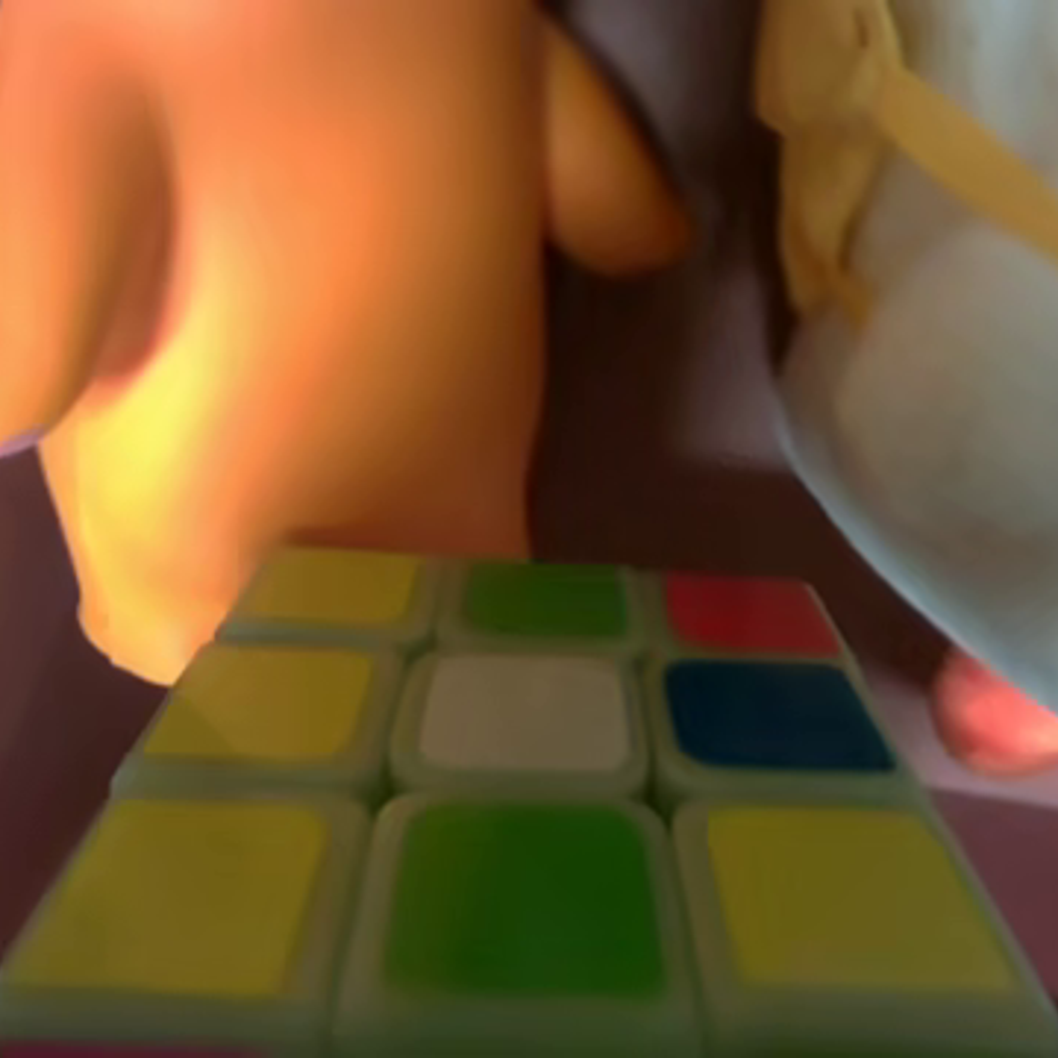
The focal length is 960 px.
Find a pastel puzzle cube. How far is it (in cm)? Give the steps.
Pixel: (856, 950)
Edges: (692, 928), (1006, 928)
Apparent span = 1006 − 692 = 314 px
Physical span ≈ 2.1 cm
Distance = focal length × physical span / apparent span = 960 × 2.1 / 314 = 6.4 cm
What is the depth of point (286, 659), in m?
0.085
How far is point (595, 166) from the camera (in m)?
0.115
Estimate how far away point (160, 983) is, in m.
0.057
